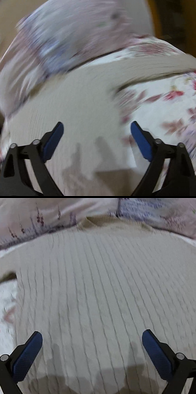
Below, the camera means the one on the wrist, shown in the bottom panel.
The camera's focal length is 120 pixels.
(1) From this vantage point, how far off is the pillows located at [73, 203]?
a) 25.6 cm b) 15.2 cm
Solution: a)
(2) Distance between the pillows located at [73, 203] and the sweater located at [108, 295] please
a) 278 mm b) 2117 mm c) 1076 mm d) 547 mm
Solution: a)
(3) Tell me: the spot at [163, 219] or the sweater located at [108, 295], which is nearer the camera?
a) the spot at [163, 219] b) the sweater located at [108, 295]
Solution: b)
